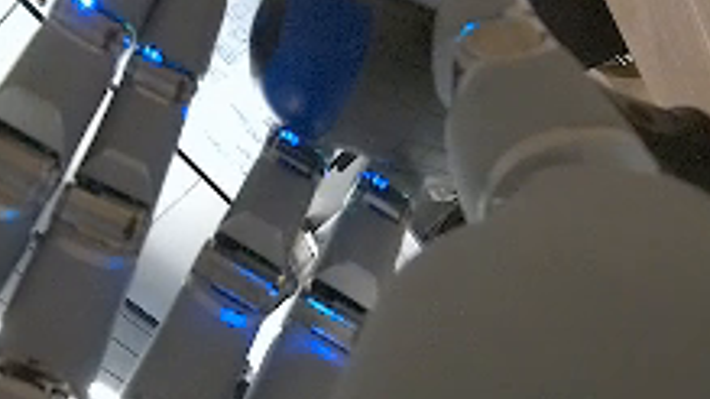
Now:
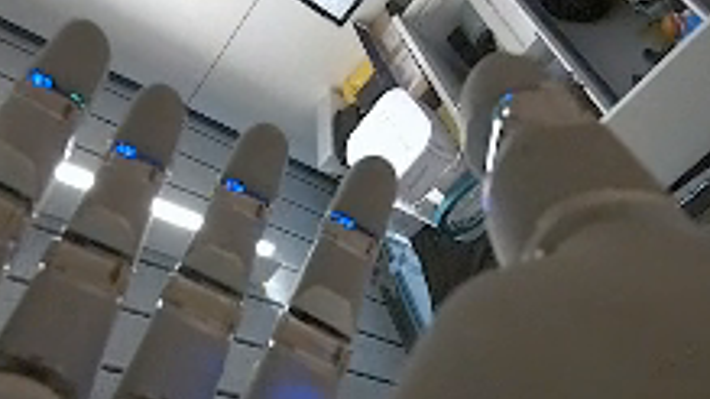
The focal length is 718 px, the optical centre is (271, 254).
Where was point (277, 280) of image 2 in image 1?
out of view
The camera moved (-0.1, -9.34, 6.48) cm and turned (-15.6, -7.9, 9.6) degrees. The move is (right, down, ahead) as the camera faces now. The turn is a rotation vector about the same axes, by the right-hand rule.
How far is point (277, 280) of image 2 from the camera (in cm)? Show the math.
Same point in image 1: out of view, so can't triangulate
Depth by eye ≈ 250.1 cm
